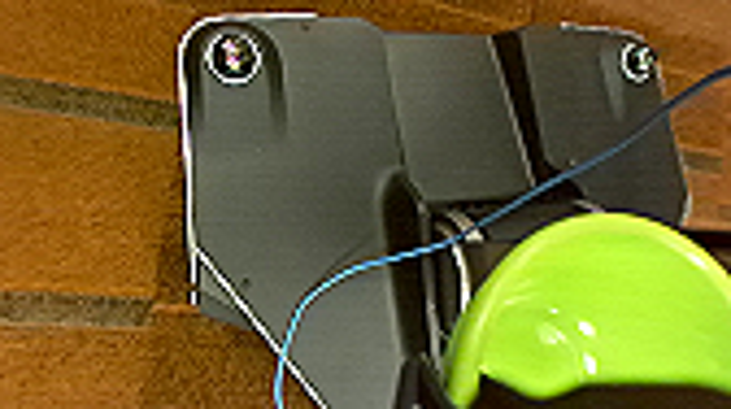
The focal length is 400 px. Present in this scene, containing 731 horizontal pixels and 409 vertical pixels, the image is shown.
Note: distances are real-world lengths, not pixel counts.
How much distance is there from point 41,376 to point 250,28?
24.09 inches

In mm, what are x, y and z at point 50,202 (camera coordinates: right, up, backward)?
(-494, 4, -617)

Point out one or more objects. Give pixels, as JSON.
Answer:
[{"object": "glossy lime-green bowl", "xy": [589, 315]}]

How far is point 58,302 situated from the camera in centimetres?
61.3

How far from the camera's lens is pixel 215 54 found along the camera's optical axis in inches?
16.25

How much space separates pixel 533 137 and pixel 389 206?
0.237 meters

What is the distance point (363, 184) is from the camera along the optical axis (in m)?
0.426

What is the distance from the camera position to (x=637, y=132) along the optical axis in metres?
0.472

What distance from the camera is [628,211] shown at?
53.4 cm

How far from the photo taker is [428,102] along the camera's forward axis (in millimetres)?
514

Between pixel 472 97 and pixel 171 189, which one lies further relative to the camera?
pixel 171 189

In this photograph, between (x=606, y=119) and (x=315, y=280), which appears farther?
(x=606, y=119)

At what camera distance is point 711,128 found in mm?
990

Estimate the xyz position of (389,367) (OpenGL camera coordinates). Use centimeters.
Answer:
(2.4, -16.3, -39.4)

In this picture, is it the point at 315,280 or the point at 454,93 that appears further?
the point at 454,93

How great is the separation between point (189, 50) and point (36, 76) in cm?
39.4

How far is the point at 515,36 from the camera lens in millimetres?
536

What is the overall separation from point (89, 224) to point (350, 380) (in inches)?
20.09
